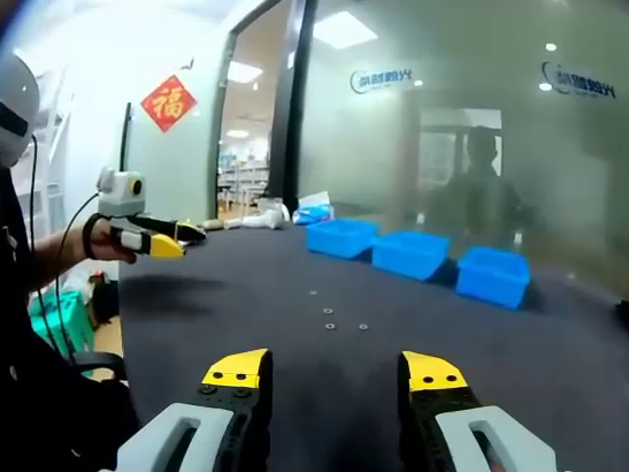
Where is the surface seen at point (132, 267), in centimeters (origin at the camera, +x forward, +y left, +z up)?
(36.6, 34.9, -5.8)

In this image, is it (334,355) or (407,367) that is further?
(334,355)

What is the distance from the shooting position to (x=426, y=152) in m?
0.61

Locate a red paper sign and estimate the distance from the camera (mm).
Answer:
[170, 103], 1343 mm

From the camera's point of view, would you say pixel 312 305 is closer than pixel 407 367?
No

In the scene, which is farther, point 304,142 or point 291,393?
point 304,142

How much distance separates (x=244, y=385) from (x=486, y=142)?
26.62 inches

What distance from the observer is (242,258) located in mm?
464

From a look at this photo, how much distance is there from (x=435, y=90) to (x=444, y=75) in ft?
0.19

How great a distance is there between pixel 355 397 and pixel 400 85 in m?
0.79

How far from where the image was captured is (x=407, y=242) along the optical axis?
0.54 meters

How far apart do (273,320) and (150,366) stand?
0.15m

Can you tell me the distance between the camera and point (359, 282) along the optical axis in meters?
0.37

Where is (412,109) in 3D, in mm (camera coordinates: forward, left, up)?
(612, -282, 378)

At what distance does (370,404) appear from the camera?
14.5 cm

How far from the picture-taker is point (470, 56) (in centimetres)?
43.3

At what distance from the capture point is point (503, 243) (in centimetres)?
47.9

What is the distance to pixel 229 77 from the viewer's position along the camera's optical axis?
155.2 cm

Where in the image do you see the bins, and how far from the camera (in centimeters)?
(417, 254), 37.9 centimeters
